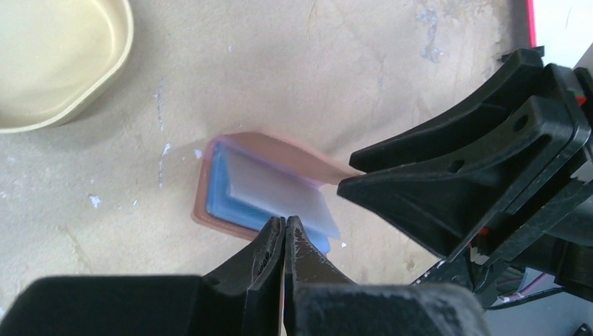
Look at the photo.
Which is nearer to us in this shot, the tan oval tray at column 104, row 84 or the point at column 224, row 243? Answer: The tan oval tray at column 104, row 84.
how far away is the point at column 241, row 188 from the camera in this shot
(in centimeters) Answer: Around 18 centimeters.
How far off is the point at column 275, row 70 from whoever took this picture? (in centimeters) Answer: Around 25 centimeters.
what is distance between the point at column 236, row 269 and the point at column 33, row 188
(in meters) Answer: Around 0.17 meters.
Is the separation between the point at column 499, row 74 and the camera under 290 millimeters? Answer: Yes.
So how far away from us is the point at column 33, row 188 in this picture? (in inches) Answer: Around 7 inches.
